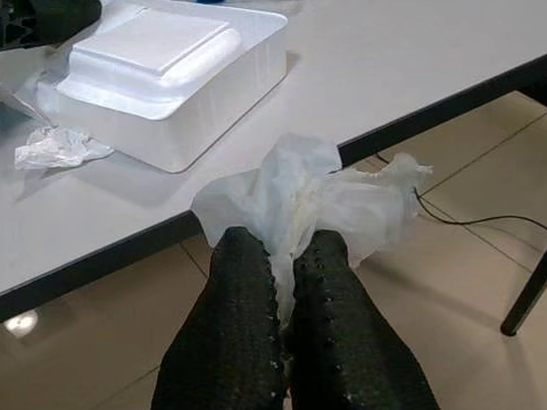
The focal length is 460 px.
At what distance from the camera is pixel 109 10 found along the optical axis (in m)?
0.28

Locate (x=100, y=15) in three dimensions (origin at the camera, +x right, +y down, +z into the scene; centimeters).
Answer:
(-10.4, -11.4, 27.0)

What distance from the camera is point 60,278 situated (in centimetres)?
18.7

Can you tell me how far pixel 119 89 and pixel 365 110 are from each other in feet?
0.41

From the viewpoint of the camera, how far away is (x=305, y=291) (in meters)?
0.07

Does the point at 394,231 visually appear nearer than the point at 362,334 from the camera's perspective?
No

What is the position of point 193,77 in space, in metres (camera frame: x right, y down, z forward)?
(-0.039, -0.062, 0.222)

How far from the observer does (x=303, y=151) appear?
0.311 feet

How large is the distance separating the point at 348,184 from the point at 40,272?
0.478 ft

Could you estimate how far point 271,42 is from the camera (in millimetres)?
246

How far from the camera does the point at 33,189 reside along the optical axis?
8.64 inches

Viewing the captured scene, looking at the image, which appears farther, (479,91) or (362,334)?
(479,91)

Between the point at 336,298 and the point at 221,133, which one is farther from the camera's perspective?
the point at 221,133

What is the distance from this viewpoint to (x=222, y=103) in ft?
0.75

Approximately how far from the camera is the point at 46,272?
183 millimetres

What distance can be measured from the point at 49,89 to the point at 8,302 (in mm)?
113

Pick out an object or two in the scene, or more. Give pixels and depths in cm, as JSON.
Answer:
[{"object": "crumpled white tissue", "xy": [305, 194], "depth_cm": 9.0}]

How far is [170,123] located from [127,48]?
6.2 centimetres
